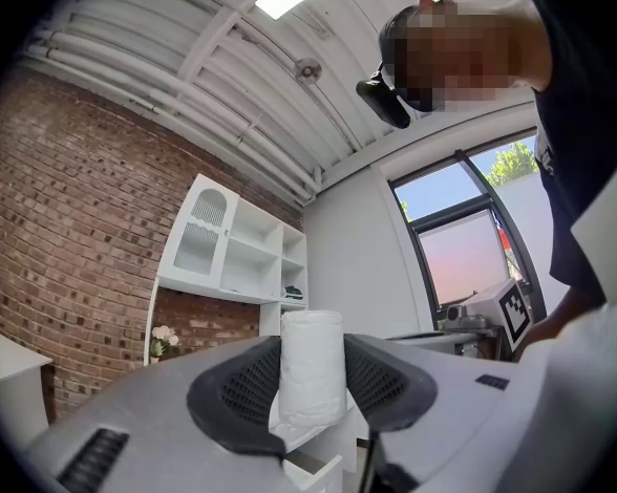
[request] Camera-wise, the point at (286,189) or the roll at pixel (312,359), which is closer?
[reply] the roll at pixel (312,359)
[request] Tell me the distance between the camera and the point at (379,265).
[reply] approximately 1.28 m
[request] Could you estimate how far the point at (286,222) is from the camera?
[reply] approximately 1.93 m
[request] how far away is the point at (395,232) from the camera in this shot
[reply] approximately 1.29 m
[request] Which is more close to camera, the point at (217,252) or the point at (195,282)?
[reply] the point at (195,282)
